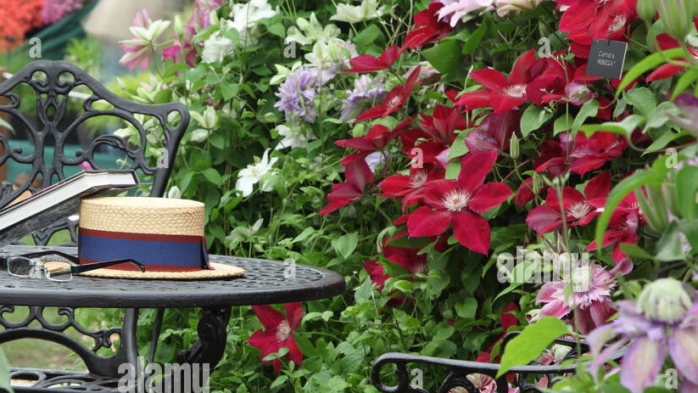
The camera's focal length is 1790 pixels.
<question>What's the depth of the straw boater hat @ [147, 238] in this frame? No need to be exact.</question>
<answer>280 centimetres.</answer>
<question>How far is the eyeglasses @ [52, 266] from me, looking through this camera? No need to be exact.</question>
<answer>284 centimetres.</answer>
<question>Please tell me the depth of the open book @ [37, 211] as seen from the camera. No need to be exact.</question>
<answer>284 centimetres.</answer>
